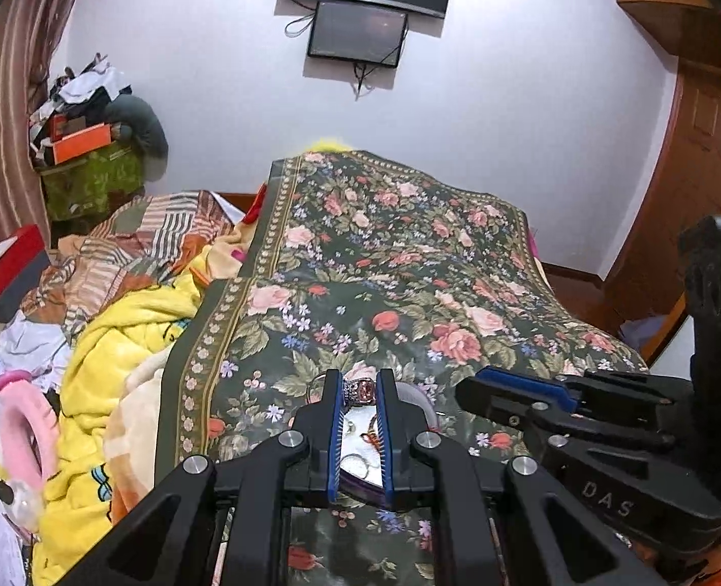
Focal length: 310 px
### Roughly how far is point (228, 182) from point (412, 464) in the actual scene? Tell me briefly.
Close to 163.6 cm.

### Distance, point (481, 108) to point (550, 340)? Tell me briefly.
137.8 cm

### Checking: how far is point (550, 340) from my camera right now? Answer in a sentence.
I'd say 33.6 cm.

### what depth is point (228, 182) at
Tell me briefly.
About 142.6 cm from the camera.

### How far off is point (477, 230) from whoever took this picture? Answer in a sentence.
It's 74.9 cm away.

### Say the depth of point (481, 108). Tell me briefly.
Depth: 125.5 cm.

